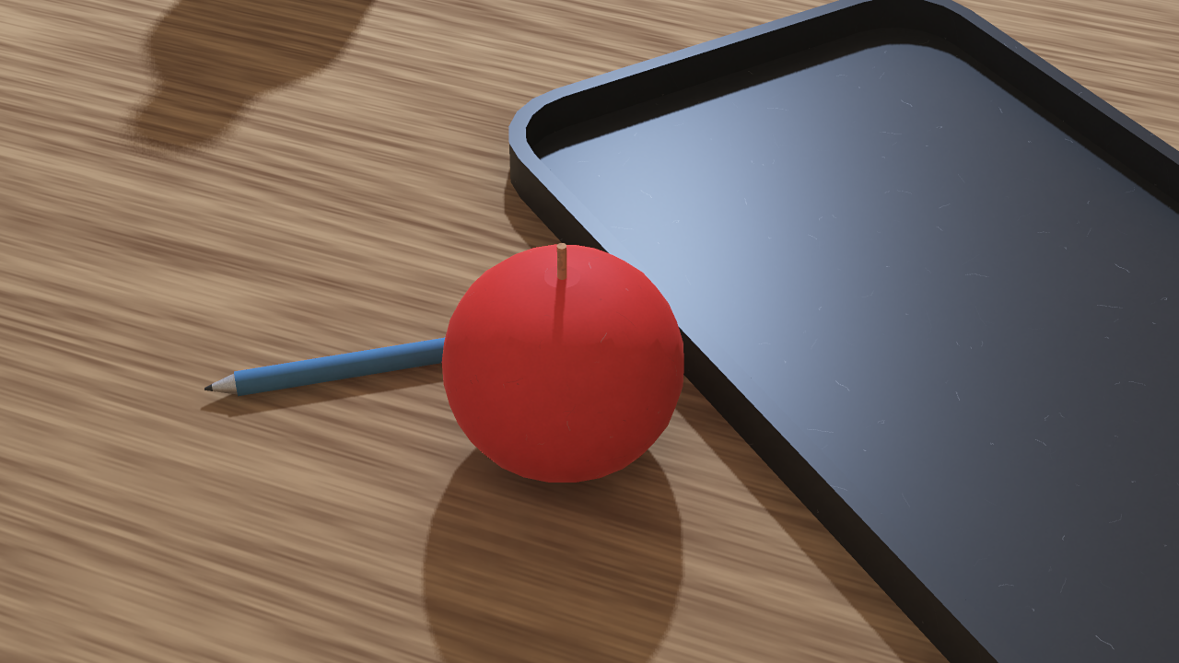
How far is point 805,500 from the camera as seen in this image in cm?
46.2

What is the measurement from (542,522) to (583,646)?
0.044 m

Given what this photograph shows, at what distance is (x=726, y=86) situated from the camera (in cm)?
61.8

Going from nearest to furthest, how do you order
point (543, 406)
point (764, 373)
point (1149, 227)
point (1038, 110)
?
1. point (543, 406)
2. point (764, 373)
3. point (1149, 227)
4. point (1038, 110)

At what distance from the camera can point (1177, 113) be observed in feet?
2.001

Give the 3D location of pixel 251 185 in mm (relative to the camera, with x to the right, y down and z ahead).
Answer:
(-115, -50, 577)

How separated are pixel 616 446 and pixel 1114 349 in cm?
16.6

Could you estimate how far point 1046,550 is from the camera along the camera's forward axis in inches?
17.62

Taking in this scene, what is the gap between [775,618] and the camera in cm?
43.4

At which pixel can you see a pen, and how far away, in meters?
[331,368], 0.497 meters

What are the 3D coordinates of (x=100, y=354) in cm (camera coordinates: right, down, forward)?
(-14.7, 0.7, 51.1)

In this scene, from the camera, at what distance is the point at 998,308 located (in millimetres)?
522

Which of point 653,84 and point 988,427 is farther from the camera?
point 653,84

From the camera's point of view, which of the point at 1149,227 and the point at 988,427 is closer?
the point at 988,427

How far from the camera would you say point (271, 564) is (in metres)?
0.448

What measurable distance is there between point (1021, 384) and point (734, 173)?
0.131 meters

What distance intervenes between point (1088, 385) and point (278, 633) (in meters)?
0.242

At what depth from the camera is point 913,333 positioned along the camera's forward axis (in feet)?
1.685
